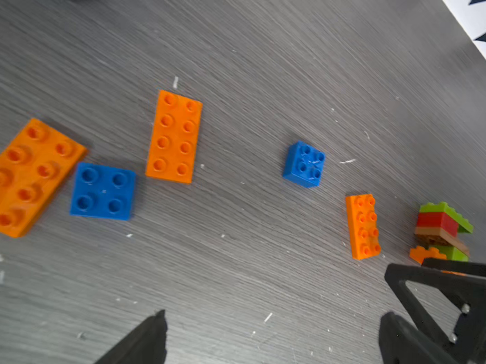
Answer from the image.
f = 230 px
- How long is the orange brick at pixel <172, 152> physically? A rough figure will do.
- roughly 6 centimeters
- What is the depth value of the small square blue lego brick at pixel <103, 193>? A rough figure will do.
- roughly 15 centimeters
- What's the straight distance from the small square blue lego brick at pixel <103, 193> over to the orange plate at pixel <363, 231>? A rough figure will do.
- roughly 23 centimeters
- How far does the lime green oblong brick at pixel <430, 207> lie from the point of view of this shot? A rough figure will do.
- roughly 29 centimeters
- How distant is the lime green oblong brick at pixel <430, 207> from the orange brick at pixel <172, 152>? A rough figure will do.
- roughly 31 centimeters
